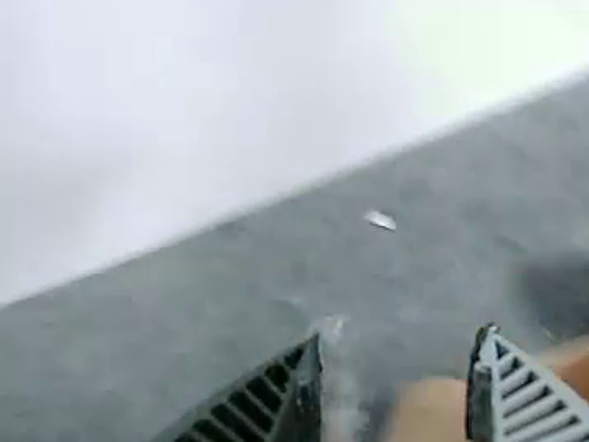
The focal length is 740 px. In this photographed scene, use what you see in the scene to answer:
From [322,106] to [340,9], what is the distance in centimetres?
6.3

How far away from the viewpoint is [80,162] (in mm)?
418

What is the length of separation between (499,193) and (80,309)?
0.871 ft

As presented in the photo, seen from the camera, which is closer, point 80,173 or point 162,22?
point 162,22

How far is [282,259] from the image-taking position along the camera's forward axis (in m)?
0.45

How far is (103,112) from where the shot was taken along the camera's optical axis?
1.299ft

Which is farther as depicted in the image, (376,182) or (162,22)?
(376,182)

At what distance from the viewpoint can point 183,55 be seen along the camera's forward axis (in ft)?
1.25

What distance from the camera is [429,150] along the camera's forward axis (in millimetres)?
462

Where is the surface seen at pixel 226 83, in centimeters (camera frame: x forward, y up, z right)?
(39.9, 7.3, -3.5)

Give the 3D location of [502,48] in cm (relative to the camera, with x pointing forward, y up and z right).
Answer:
(42.4, 9.9, 11.9)

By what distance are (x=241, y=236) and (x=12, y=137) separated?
142mm

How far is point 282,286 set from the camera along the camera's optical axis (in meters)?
0.44

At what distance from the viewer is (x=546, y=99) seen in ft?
1.50

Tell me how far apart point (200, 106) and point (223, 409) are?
0.31 metres

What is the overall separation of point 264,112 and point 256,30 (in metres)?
0.06

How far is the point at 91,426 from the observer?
1.379 ft

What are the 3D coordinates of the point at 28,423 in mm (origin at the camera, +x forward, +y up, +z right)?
(434, -115, -151)

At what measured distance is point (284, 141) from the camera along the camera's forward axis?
0.44 meters

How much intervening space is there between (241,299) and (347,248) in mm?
69
